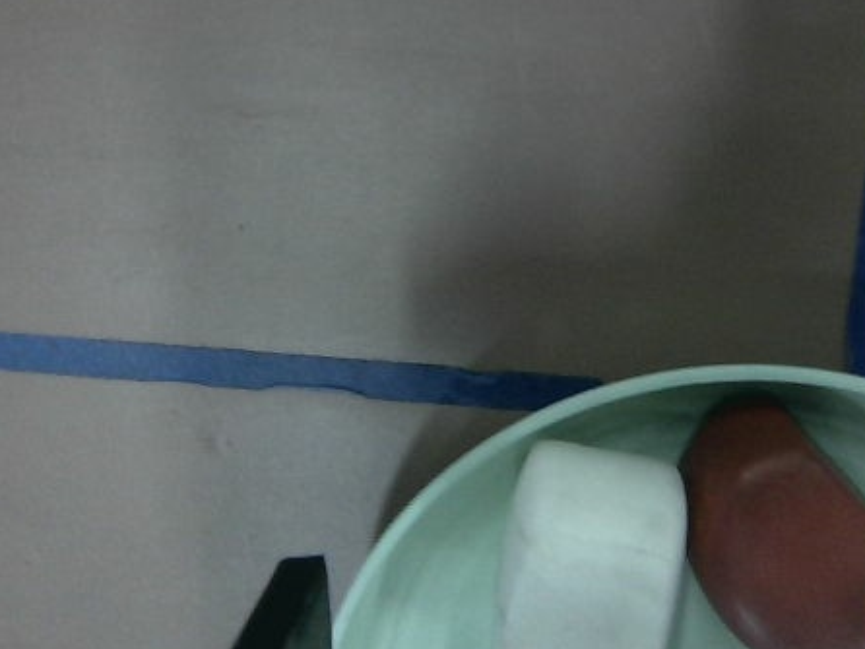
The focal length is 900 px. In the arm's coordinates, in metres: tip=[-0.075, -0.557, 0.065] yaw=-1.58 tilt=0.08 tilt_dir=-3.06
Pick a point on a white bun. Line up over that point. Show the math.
White bun: at (590, 572)
Where the gripper would land: (588, 519)
Offset right in the picture: about 0.000 m
Offset up in the picture: about -0.011 m
Picture right, in the arm's axes = (cos(yaw), sin(yaw)) = (cos(-1.58), sin(-1.58)) = (-0.009, -1.000)
Picture up, in the arm's axes = (-sin(yaw), cos(yaw)) = (1.000, -0.009)
Move = offset right * picture right + offset up * picture up = 0.000 * (-0.009, -1.000) + (-0.011) * (1.000, -0.009) = (-0.011, 0.000) m
New position = tip + move = (-0.075, -0.557) + (-0.011, 0.000) = (-0.086, -0.557) m
Length of the move = sqrt((-0.011)^2 + 0.000^2) = 0.011 m
Already lined up (within 0.02 m)? 0.011 < 0.02, so yes
